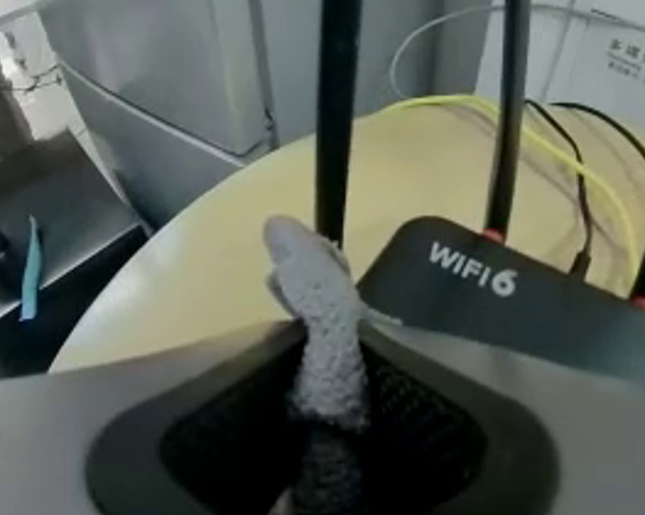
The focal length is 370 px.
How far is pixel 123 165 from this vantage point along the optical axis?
601 millimetres

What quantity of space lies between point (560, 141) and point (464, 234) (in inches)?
7.17

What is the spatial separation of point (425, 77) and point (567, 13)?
0.39 meters

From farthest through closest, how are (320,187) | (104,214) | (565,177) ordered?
1. (104,214)
2. (565,177)
3. (320,187)

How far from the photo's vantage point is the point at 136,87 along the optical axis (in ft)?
1.19

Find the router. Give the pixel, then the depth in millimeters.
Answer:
(619, 344), 136 millimeters

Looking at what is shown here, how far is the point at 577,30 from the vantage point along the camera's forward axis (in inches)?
11.45

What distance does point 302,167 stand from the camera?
0.27 meters

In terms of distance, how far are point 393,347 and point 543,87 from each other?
1.362 feet

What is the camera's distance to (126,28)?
0.961ft

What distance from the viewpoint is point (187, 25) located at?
9.38 inches

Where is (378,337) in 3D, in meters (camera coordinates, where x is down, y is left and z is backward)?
(0.021, -0.015, -0.101)

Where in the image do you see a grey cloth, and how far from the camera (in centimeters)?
(329, 332), 10.5 centimeters

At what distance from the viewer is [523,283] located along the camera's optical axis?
6.18 inches

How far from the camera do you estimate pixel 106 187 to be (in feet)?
1.94

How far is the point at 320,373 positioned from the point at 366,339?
0.01 metres

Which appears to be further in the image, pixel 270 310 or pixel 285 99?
pixel 285 99

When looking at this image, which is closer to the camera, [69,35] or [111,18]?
[111,18]

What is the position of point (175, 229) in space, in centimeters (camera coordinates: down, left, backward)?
(-1.6, 9.8, -23.9)
